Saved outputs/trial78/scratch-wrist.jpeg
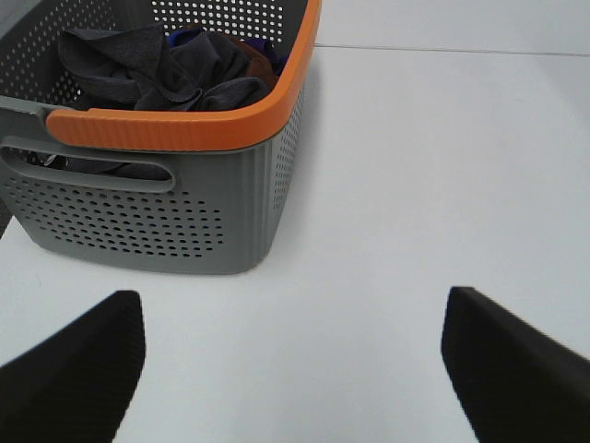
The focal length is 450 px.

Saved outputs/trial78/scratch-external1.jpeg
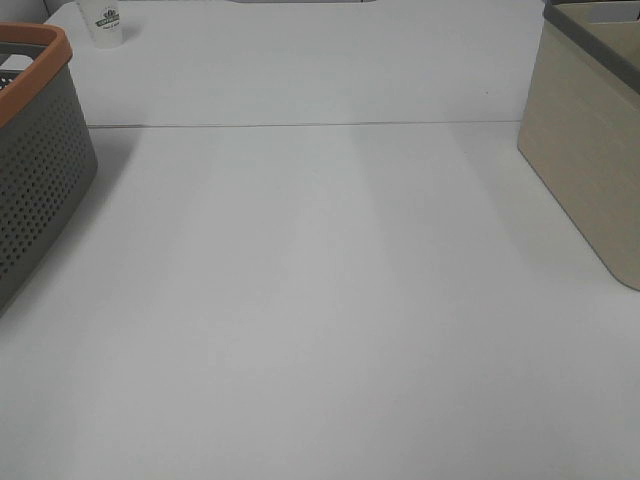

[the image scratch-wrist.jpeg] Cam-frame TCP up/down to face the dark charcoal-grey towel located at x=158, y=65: up
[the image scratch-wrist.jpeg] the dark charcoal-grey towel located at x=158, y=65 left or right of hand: left
